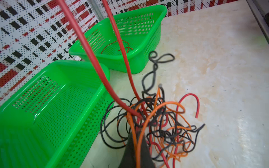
distance camera to the spot at (89, 102): 172 millimetres.
extra camera distance the spot at (45, 133) compared to the spot at (106, 82): 238 millimetres.
the spot at (39, 45) camera range: 436 millimetres.
